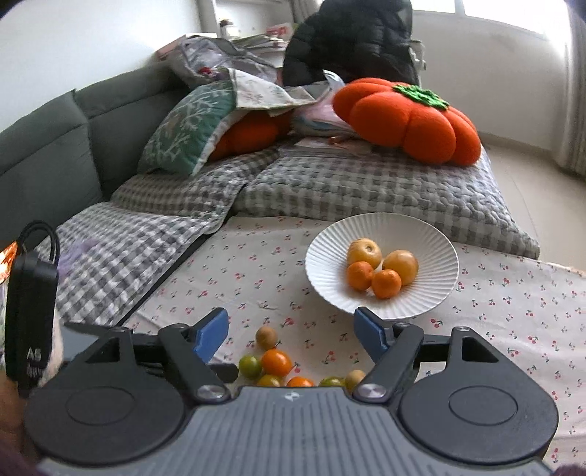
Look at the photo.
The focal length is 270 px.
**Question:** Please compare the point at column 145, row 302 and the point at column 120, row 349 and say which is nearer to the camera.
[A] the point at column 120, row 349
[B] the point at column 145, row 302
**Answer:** A

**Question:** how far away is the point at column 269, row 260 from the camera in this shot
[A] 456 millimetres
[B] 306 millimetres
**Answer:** A

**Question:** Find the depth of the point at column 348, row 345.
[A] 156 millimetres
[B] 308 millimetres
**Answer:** B

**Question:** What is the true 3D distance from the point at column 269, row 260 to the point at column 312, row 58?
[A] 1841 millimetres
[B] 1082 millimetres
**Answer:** B

